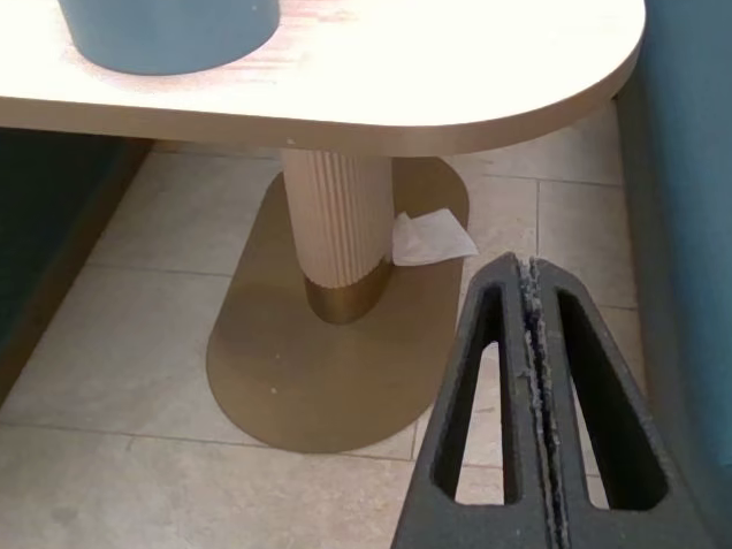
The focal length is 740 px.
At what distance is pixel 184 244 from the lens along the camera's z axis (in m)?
1.41

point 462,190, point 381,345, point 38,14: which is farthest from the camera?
point 462,190

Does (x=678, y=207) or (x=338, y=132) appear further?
(x=678, y=207)

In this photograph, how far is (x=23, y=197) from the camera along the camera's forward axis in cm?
114.8

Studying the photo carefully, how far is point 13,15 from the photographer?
460 millimetres

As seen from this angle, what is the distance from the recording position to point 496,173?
1522 mm

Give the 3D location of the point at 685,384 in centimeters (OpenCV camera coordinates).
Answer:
(31.3, 10.9, 69.2)

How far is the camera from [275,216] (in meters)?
1.46

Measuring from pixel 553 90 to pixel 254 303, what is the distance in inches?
38.15

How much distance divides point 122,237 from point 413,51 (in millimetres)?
1112

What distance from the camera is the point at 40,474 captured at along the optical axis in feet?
3.54

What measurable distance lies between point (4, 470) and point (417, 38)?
0.95 meters

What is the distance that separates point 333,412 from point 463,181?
1.913 feet

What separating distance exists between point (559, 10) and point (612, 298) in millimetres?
887

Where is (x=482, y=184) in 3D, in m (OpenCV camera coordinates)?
(0.236, -0.181, 1.501)

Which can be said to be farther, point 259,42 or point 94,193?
point 94,193

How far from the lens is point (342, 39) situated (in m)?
0.43

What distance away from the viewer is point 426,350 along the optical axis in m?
1.20

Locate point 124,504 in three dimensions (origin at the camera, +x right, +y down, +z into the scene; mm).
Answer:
(-332, 319, 1042)

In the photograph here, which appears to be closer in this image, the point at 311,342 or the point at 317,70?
the point at 317,70

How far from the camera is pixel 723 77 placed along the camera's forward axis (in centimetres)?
91.1

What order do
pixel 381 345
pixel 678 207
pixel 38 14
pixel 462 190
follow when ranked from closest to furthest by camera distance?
pixel 38 14
pixel 678 207
pixel 381 345
pixel 462 190

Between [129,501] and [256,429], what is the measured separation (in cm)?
19.6
